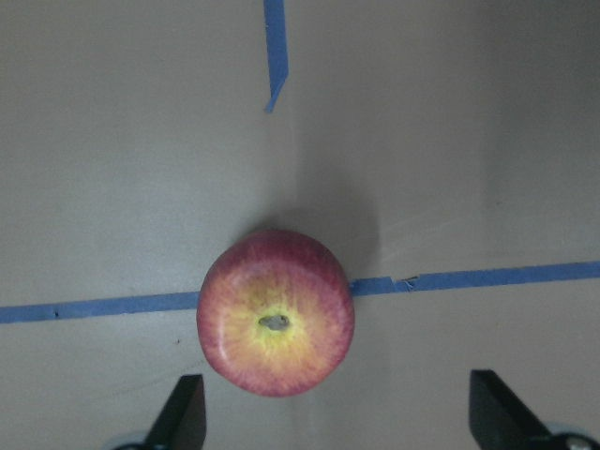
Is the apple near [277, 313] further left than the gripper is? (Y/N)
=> Y
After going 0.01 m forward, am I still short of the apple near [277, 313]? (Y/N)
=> Y
